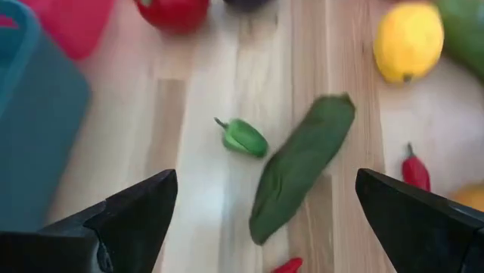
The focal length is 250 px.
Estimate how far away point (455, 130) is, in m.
0.204
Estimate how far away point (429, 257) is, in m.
0.070
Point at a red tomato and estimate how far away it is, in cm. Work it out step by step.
Position in the image: (177, 16)
Opposite edges: (143, 16), (206, 16)
Size in the image = 206 − 143 = 63 px
Real size ≈ 5.5 cm
Depth = focal length × real size / size in the image = 250 × 5.5 / 63 = 21.8 cm
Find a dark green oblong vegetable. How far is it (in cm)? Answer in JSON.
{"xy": [464, 46], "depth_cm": 20.0}
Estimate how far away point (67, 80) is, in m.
0.198
